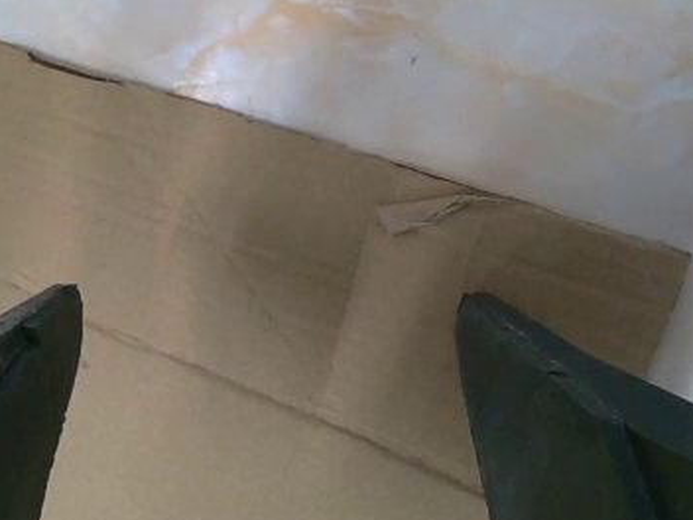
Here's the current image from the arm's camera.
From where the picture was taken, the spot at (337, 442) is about 174mm away.
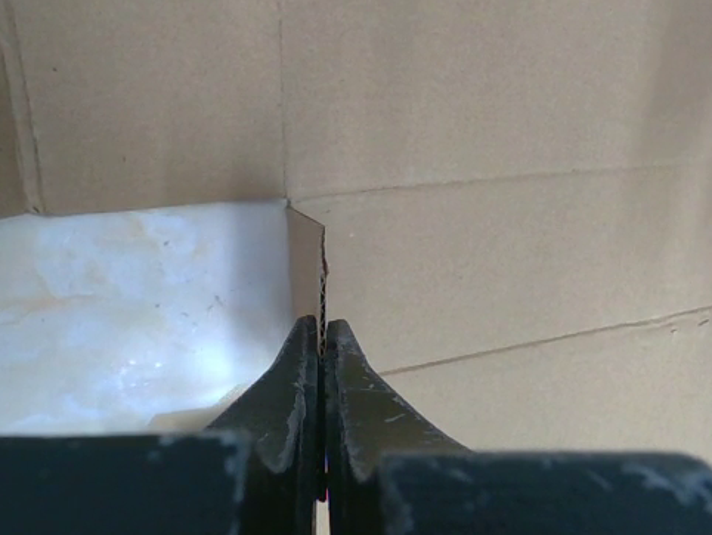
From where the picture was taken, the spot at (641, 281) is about 226mm away.
